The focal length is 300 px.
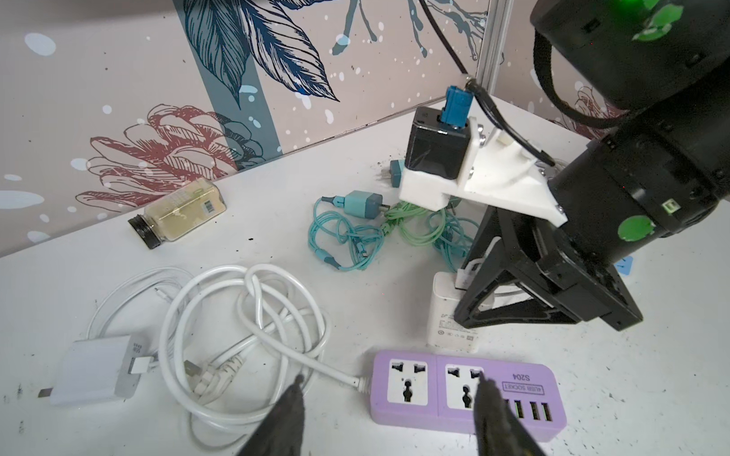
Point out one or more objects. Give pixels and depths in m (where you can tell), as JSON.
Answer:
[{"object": "strip", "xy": [466, 393]}, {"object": "plug", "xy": [452, 319], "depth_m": 0.238}]

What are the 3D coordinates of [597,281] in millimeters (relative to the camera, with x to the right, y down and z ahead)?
(114, 25, 140)

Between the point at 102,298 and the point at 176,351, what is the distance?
18.0 centimetres

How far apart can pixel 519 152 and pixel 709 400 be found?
12.42 inches

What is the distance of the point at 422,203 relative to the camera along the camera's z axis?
0.572 feet

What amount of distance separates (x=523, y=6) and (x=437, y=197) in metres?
0.73

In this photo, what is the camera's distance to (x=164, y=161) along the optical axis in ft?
1.68

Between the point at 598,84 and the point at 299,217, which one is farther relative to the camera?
the point at 299,217

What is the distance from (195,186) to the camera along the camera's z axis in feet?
1.44

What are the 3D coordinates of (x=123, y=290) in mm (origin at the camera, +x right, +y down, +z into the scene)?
(-284, 69, 381)

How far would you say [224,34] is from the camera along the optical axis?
1.536 feet

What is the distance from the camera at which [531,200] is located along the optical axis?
0.15 meters

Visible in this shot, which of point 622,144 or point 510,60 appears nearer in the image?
point 622,144

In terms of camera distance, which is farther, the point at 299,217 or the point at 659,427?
the point at 299,217

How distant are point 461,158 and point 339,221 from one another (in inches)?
11.60

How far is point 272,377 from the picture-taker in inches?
11.91

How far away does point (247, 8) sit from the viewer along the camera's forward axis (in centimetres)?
46.5

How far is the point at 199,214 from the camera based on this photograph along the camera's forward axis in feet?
1.43
